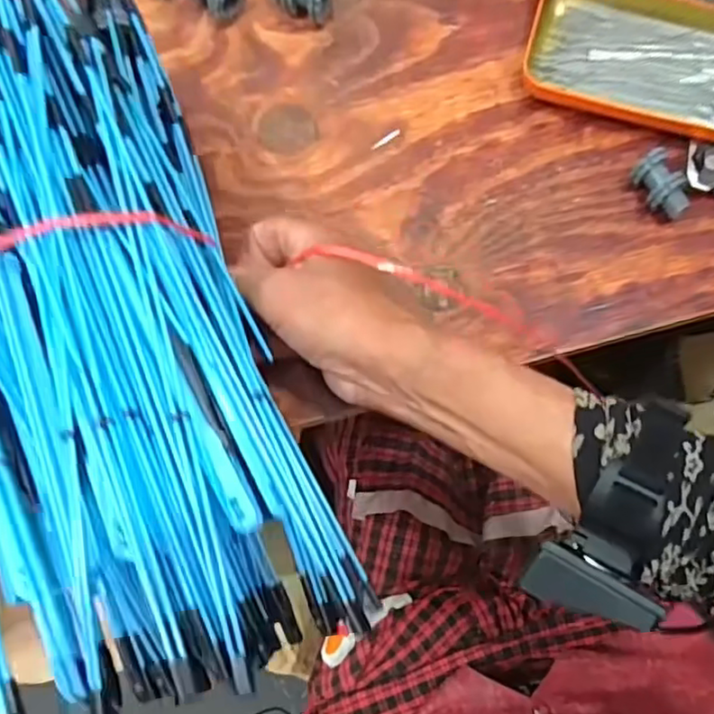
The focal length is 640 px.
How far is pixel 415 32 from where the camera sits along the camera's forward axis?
46.3cm

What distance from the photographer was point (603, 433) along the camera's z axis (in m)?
0.28

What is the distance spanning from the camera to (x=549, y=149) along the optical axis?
1.400 feet

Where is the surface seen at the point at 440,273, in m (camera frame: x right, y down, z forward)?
(0.055, -0.045, 0.410)

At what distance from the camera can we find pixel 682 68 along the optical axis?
16.85 inches

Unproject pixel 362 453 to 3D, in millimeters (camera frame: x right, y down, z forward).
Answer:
(9, 99, 610)

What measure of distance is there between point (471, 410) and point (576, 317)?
0.421 ft

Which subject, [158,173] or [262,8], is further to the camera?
[262,8]

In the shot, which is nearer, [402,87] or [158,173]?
[158,173]

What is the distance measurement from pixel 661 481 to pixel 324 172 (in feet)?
0.93

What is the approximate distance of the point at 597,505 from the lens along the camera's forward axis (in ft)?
0.91

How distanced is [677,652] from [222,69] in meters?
0.53

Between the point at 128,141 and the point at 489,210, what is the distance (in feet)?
0.66

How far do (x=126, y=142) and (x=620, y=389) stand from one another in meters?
0.83

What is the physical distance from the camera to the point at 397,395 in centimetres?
32.4

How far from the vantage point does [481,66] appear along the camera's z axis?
0.45 metres

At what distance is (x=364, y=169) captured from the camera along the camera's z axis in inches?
17.28

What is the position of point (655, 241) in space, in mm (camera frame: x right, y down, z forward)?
(188, -67, 399)

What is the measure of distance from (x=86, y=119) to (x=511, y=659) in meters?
0.45

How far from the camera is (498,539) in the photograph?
22.26 inches
